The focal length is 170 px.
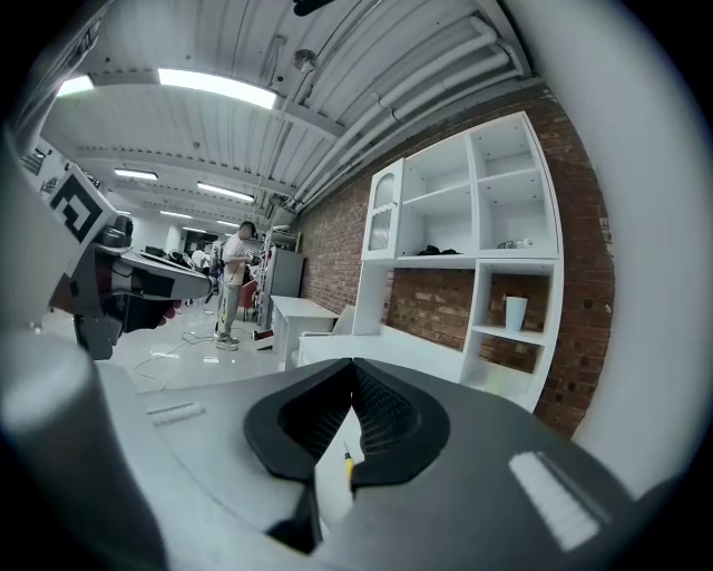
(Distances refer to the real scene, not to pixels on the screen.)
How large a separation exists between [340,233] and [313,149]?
1.36 m

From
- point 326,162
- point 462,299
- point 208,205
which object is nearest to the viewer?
point 462,299

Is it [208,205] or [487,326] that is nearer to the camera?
[487,326]

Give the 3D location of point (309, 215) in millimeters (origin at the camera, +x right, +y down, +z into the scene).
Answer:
(-975, -1339, 3235)

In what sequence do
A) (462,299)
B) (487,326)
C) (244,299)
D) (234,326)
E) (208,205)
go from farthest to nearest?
(208,205), (244,299), (234,326), (462,299), (487,326)

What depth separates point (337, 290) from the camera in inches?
77.68

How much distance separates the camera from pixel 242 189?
3.09 meters

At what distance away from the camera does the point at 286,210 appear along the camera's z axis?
11.348ft

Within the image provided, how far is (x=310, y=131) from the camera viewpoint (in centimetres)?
168.5

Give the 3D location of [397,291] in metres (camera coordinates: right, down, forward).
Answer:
(0.302, 0.076, 1.246)

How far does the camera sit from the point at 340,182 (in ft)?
7.54

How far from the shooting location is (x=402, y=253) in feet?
2.96

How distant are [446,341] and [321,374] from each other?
1018 millimetres

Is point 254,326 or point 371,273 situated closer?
point 371,273

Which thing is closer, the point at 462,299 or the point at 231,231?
the point at 462,299

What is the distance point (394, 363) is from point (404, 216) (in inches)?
30.49

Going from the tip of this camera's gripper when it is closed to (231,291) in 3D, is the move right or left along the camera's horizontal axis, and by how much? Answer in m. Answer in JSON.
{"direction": "left", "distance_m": 1.641}

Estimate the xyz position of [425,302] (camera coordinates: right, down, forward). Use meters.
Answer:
(0.440, 0.138, 1.042)

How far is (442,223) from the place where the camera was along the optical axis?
0.92m

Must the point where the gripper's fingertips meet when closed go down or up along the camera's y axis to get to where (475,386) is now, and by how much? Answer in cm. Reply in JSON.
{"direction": "down", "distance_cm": 36.3}

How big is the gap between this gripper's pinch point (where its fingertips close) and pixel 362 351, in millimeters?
810

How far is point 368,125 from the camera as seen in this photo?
1.40 metres

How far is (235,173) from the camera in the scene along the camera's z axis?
243.9 centimetres

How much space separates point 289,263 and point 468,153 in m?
2.79

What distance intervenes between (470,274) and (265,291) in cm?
291.5

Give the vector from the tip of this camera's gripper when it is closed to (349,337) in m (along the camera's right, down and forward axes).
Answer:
(-0.043, 0.308, 0.951)

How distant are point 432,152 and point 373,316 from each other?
1.12 metres
